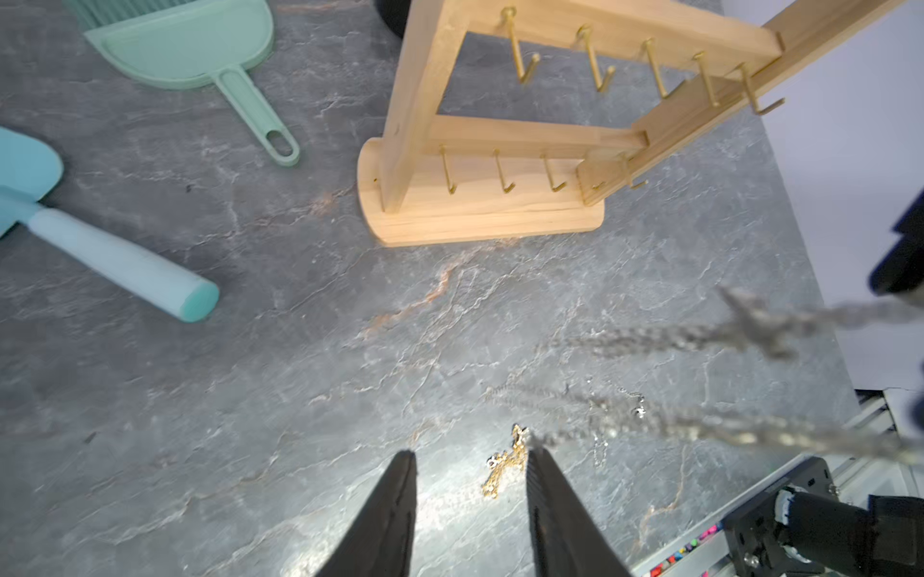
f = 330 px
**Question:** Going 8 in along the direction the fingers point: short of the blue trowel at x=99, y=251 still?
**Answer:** no

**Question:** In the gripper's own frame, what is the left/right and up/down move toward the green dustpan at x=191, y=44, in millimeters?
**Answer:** left 205, up 129

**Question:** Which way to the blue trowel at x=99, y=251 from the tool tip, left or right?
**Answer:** left

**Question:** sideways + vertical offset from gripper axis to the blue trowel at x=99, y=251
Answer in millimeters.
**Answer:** left 208, up 21

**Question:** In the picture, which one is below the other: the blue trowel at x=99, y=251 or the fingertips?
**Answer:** the fingertips

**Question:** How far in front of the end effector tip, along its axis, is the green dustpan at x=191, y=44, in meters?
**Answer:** 0.229

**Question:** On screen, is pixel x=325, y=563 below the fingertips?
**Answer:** yes

